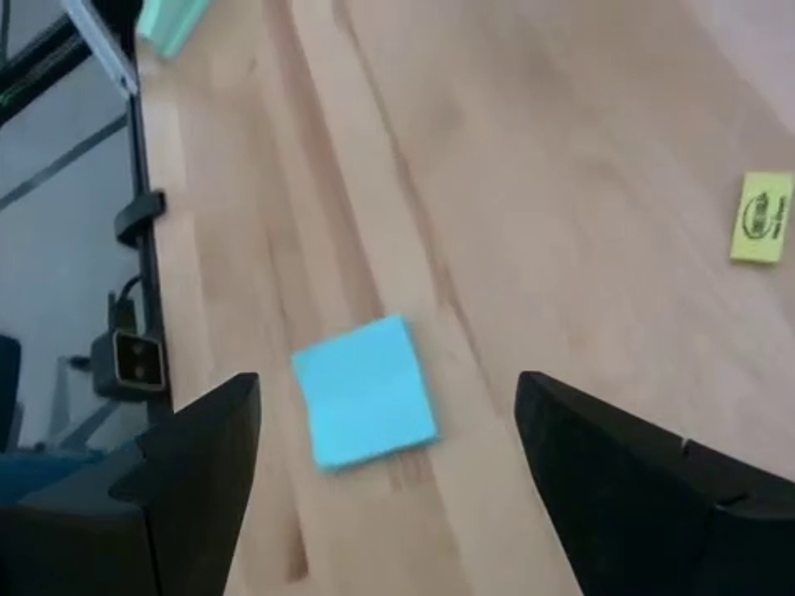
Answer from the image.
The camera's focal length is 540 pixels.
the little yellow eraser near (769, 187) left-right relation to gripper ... right
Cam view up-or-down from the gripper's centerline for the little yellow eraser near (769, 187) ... up
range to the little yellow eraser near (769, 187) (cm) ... 26.4
